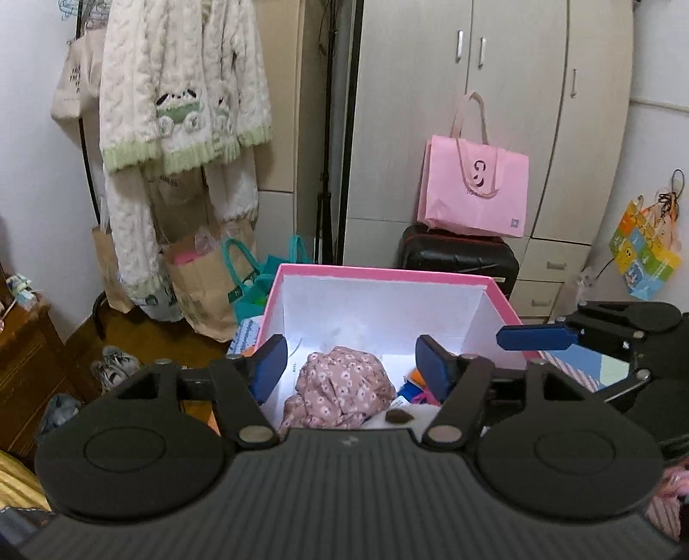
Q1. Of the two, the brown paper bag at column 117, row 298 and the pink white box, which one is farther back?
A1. The brown paper bag.

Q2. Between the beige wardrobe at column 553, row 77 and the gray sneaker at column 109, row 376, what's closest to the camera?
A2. The beige wardrobe.

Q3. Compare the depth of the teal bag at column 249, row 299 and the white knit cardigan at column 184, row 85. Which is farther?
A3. The teal bag.

